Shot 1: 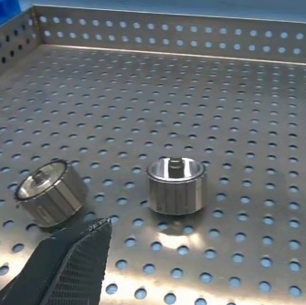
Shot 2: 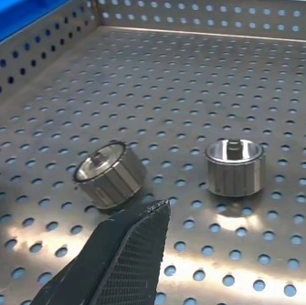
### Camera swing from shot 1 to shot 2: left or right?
Left

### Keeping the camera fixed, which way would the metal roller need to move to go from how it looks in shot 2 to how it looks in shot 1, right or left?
Left

